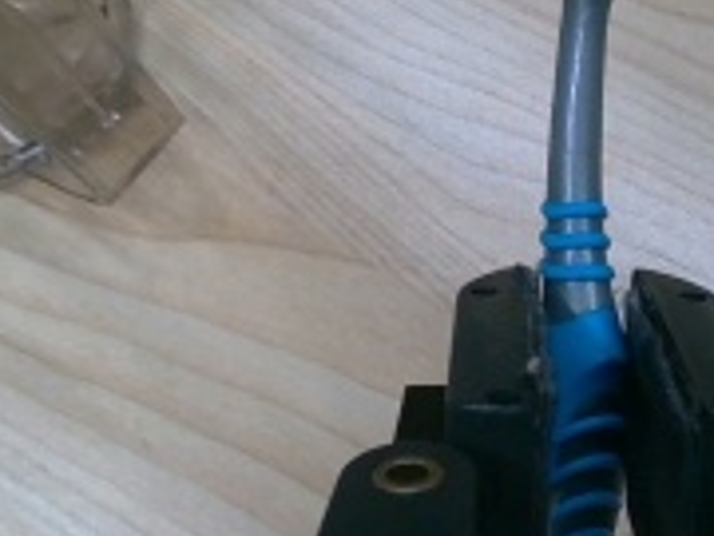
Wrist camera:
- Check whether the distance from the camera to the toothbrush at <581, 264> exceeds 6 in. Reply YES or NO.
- NO
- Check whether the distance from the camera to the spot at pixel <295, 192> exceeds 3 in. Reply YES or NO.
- YES
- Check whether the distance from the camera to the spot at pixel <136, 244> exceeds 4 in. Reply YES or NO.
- YES
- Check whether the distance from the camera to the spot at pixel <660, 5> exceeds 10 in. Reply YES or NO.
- NO
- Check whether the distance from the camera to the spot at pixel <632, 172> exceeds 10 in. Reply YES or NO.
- NO
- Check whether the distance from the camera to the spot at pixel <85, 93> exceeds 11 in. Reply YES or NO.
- NO
